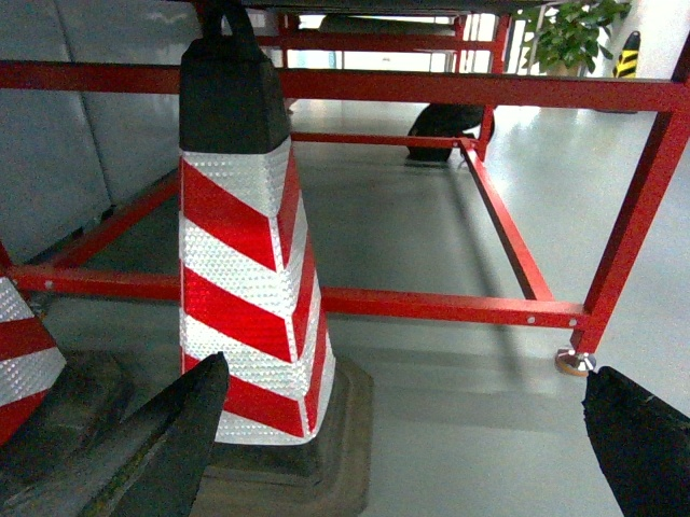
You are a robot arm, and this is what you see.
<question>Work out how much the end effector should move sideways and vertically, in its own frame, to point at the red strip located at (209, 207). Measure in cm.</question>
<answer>left: 17.7 / down: 11.2</answer>
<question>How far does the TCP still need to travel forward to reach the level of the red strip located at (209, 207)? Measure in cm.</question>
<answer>37.2</answer>
